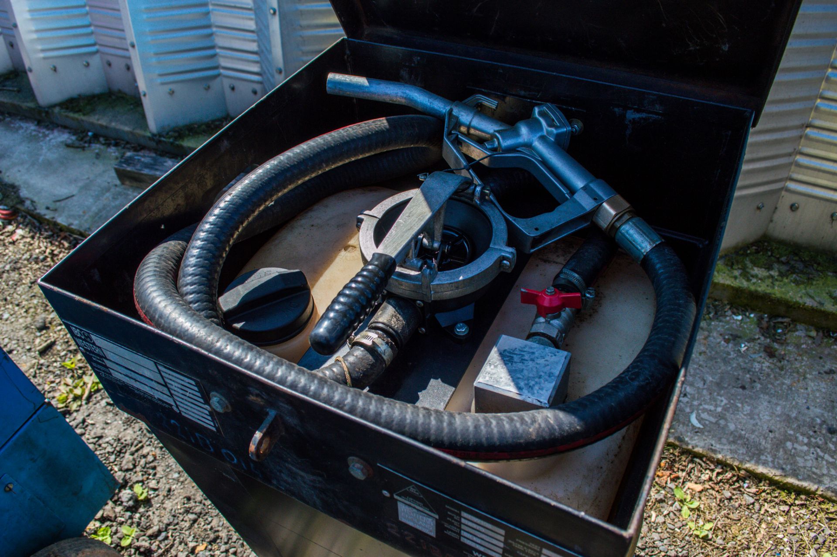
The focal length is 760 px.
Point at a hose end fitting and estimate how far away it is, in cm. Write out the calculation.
Location: (626, 227)
Endpoints: (601, 204), (650, 250)
Apparent span = sqrt((650 - 601)^2 + (250 - 204)^2) = 67 px
Actual span: about 7.0 cm
Depth = focal length * actual span / apparent span = 760 * 7.0 / 67 = 79.4 cm
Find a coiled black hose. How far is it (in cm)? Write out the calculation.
Location: (411, 416)
Endpoints: (135, 295), (658, 395)
Apparent span = sqrt((658 - 135)^2 + (395 - 295)^2) = 532 px
Actual span: about 44.9 cm
Depth = focal length * actual span / apparent span = 760 * 44.9 / 532 = 64.1 cm
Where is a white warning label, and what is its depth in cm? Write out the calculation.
Location: (143, 376)
Endpoints: (66, 324), (217, 428)
Apparent span = sqrt((217 - 66)^2 + (428 - 324)^2) = 183 px
Actual span: about 16.9 cm
Depth = focal length * actual span / apparent span = 760 * 16.9 / 183 = 70.2 cm
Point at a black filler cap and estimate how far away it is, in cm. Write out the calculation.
Location: (267, 305)
Endpoints: (222, 313), (311, 297)
Apparent span = sqrt((311 - 222)^2 + (313 - 297)^2) = 90 px
Actual span: about 9.3 cm
Depth = focal length * actual span / apparent span = 760 * 9.3 / 90 = 78.5 cm
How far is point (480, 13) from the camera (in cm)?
95.7
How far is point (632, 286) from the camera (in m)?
0.826
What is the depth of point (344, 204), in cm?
96.1
